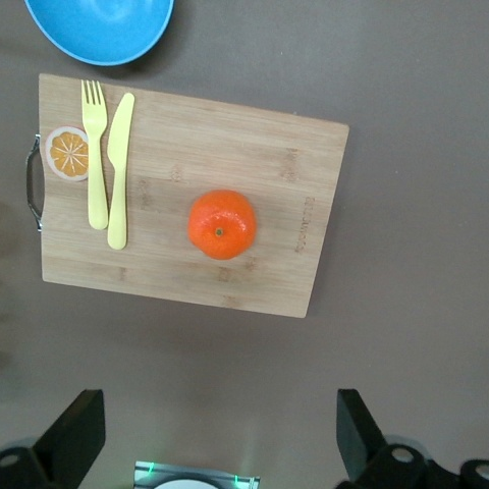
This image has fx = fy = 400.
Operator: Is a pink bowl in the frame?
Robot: No
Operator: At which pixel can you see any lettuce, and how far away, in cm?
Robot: No lettuce visible
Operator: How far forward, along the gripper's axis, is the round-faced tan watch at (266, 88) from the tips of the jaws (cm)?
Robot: Not in the image
Operator: Find an orange. Give the pixel, then the depth in cm.
Robot: (222, 223), 40.1 cm
